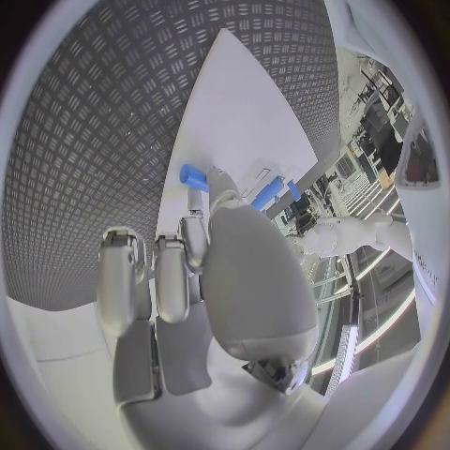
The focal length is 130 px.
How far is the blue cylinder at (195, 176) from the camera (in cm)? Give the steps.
Physical size ~ 1.5 cm
Edges: (191, 186), (199, 171)
Size in pixels = sqrt((199 - 191)**2 + (186 - 171)**2) = 17 px
Distance from the camera = focal length * physical size / size in pixels = 130 * 1.5 / 17 = 11.5 cm
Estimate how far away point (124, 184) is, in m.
0.088
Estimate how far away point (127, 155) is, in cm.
7.3
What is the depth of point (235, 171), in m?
0.150
